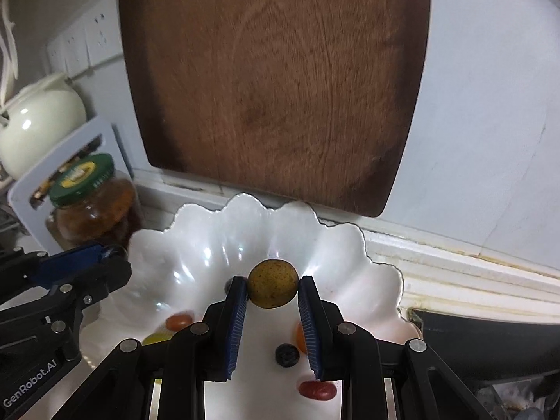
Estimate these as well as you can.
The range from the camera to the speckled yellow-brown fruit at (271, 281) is eleven centimetres.
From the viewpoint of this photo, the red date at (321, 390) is sixteen centimetres away.
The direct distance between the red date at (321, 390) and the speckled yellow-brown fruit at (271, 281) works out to thirteen centimetres.
